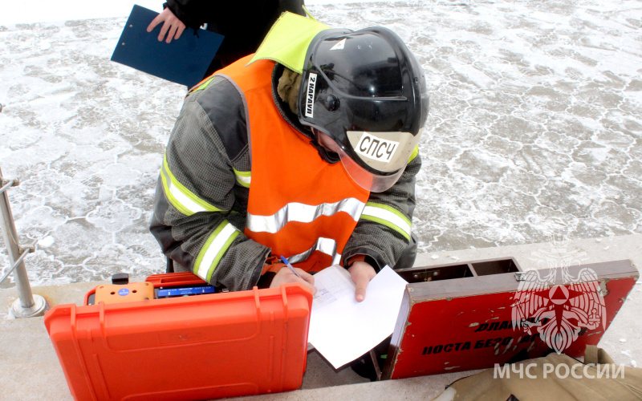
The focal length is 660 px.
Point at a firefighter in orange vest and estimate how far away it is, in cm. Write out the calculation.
Position in the image: (297, 161)
Opposite edges: (169, 269), (415, 58)
Size in pixels = sqrt((415 - 169)**2 + (269 - 58)**2) = 324 px
Actual size ~ 62.0 cm
Distance from the camera = focal length * actual size / size in pixels = 660 * 62.0 / 324 = 126.3 cm
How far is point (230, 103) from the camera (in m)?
1.224
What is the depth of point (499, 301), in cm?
113.1
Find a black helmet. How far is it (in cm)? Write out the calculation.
Position in the image: (364, 101)
Opposite edges: (342, 29), (392, 184)
Size in pixels = sqrt((392 - 342)**2 + (184 - 29)**2) = 163 px
Actual size ~ 28.5 cm
Distance from the camera = focal length * actual size / size in pixels = 660 * 28.5 / 163 = 115.4 cm
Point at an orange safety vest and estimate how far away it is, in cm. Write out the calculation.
Position in the image: (292, 181)
Opposite edges: (241, 59), (327, 265)
Size in pixels = sqrt((327 - 241)**2 + (265 - 59)**2) = 223 px
Actual size ~ 45.2 cm
Distance from the camera = focal length * actual size / size in pixels = 660 * 45.2 / 223 = 133.8 cm
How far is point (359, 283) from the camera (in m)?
1.322
